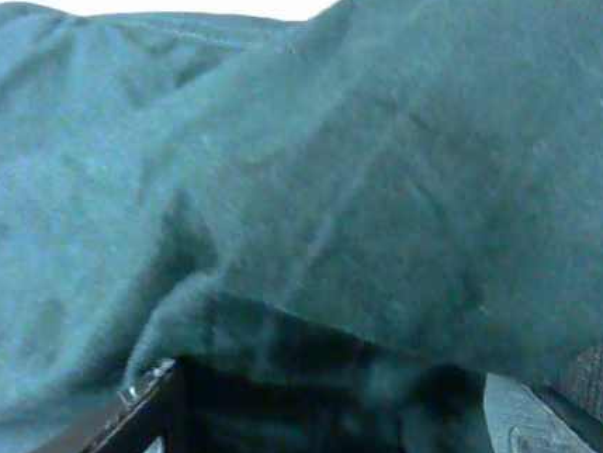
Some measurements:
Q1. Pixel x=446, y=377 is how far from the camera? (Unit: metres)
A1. 0.112 m

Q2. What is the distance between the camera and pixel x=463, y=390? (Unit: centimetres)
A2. 11.2 cm

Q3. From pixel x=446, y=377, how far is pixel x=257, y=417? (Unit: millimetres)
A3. 49 mm

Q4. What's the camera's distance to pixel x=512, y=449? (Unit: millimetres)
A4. 81 mm

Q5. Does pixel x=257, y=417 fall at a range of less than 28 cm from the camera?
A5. yes

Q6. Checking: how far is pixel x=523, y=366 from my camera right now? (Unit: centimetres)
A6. 8.2 cm

